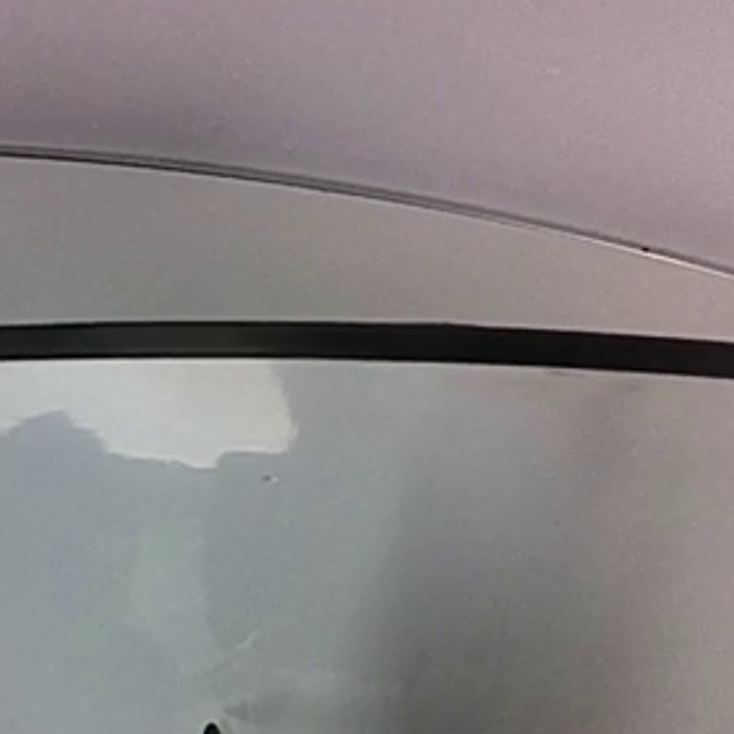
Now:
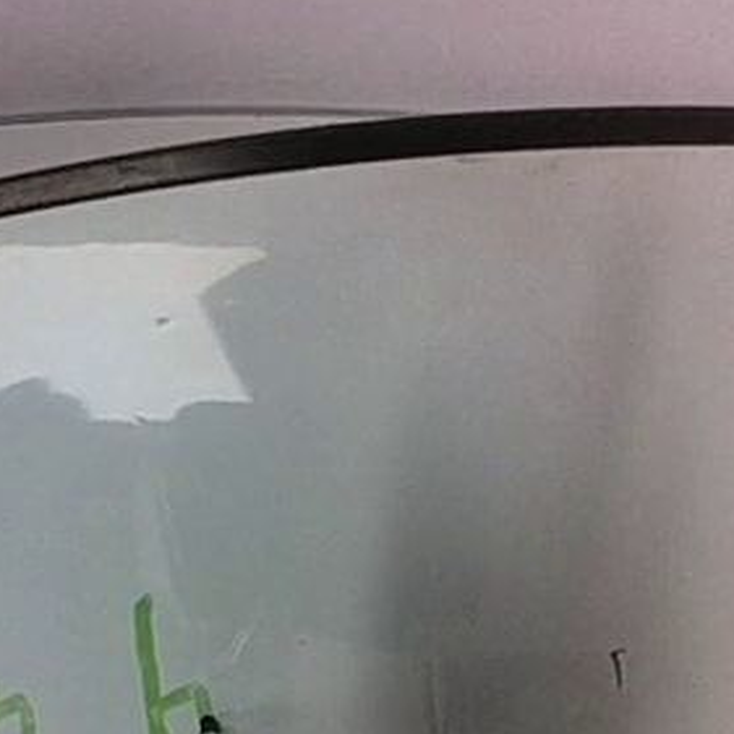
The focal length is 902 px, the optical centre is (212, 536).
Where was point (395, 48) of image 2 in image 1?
[464, 140]
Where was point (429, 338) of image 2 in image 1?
[500, 525]
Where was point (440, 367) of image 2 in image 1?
[505, 550]
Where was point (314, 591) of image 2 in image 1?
[362, 728]
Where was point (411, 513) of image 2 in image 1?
[459, 672]
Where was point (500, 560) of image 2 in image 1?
[529, 720]
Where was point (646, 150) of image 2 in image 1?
[717, 379]
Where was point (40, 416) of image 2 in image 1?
[138, 544]
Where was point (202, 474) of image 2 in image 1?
[279, 616]
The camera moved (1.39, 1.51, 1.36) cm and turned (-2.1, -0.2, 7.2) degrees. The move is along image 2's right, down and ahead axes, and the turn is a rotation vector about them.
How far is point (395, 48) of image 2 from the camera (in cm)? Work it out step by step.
Same point in image 1: (464, 140)
Lens distortion: too large to triangulate
Estimated depth ≈ 49.8 cm
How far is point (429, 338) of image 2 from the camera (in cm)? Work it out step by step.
Same point in image 1: (500, 525)
Lens distortion: too large to triangulate
Estimated depth ≈ 12.0 cm
